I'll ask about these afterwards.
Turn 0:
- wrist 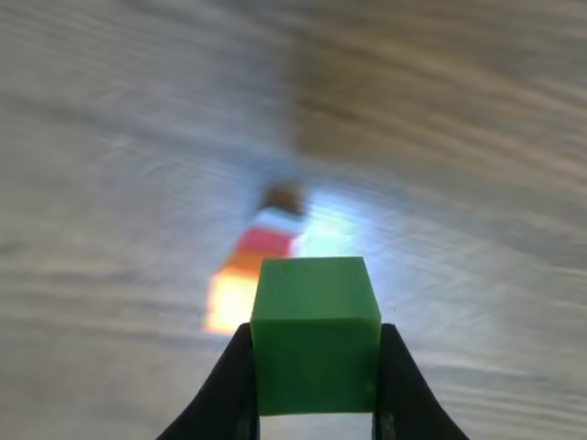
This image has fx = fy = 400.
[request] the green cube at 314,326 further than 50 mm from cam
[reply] Yes
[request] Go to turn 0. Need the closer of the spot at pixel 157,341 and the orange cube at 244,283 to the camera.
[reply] The orange cube at 244,283
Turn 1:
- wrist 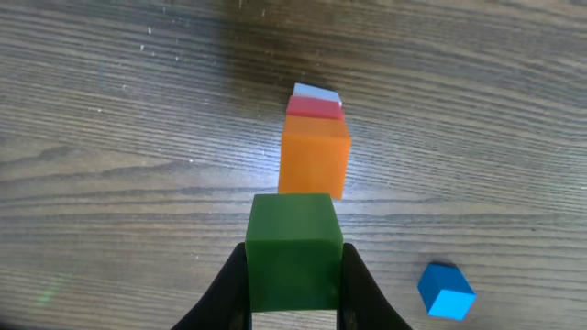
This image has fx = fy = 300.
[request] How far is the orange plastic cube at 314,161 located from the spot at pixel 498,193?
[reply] 157 mm
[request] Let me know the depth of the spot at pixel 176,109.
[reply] 188 mm
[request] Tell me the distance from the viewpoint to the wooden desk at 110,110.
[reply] 190 mm
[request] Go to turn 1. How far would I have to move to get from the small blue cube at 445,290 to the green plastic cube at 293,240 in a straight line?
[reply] 179 mm
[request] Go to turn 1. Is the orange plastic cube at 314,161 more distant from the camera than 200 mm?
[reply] No
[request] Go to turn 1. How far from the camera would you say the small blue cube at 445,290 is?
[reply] 208 mm
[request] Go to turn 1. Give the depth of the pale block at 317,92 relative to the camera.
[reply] 171 mm
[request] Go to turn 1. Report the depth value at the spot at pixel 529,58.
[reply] 168 mm
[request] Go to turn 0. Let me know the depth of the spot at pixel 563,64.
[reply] 196 mm
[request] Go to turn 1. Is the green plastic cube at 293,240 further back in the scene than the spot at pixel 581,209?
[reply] No
